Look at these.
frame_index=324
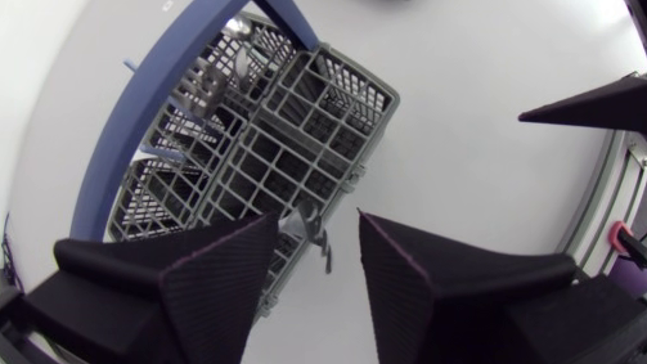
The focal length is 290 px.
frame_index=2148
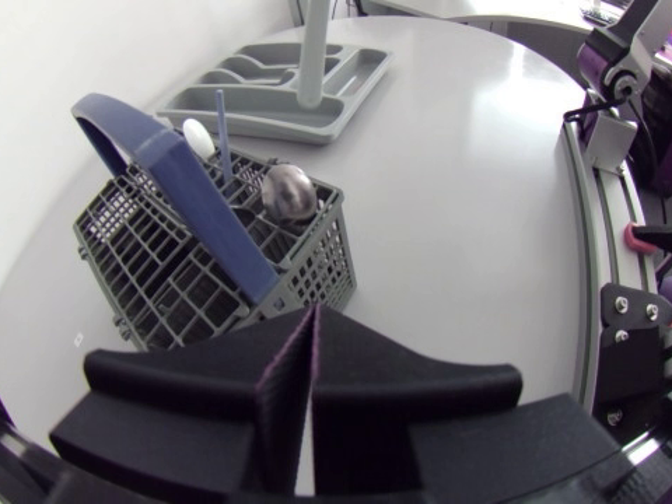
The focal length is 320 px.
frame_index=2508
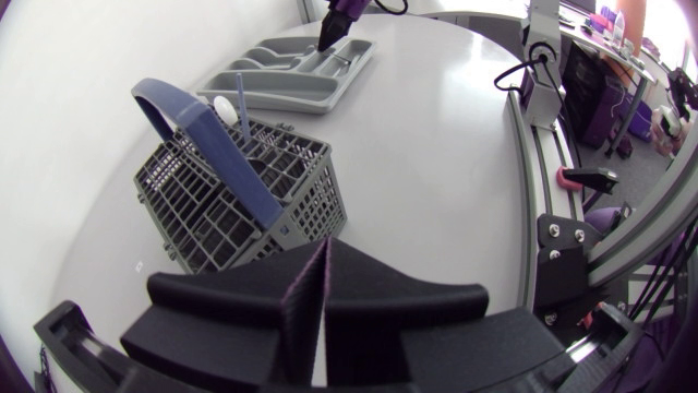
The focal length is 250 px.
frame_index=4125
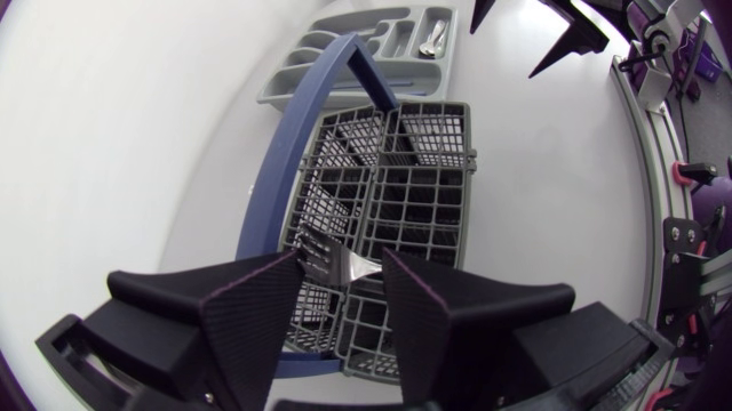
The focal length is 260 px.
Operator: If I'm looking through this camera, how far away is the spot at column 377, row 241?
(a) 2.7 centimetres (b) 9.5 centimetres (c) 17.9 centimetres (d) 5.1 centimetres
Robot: (c)
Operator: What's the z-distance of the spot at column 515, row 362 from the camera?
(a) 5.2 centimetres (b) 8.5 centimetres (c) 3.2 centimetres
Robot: (c)
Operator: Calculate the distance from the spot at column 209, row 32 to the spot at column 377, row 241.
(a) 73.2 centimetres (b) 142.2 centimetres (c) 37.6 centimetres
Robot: (a)
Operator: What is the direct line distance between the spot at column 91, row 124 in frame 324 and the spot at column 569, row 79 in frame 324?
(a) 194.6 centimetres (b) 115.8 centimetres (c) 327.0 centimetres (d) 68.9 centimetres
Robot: (d)
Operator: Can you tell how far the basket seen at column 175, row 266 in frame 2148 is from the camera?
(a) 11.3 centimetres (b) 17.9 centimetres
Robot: (b)
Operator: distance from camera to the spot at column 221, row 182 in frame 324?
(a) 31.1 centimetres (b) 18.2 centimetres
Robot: (b)
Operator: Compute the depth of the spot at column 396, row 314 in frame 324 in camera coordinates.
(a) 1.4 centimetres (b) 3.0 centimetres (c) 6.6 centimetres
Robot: (c)
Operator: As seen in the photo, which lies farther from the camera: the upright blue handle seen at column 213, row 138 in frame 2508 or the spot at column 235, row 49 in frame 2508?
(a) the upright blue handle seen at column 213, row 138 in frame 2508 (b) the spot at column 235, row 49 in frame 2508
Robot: (b)
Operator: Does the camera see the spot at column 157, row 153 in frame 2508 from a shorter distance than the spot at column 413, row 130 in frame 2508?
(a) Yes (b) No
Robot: (a)
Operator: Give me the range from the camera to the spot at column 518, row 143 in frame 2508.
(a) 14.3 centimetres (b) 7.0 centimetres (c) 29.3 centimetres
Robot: (c)
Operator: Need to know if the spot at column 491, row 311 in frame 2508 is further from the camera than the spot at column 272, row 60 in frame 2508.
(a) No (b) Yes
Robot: (a)
